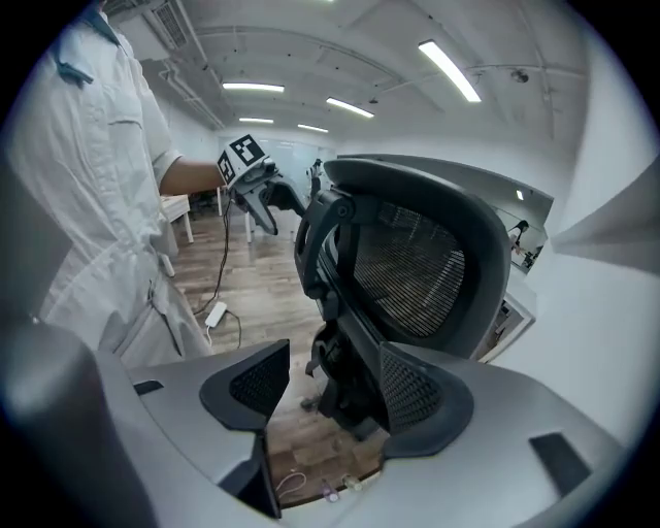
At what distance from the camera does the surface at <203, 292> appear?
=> approximately 124.6 centimeters
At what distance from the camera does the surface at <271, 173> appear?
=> approximately 28.3 centimeters
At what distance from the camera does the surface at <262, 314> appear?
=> approximately 123.2 centimeters
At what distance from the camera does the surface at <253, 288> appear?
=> approximately 146.1 centimeters
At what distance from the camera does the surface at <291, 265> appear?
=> approximately 191.7 centimeters
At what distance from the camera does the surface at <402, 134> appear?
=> approximately 342.8 centimeters
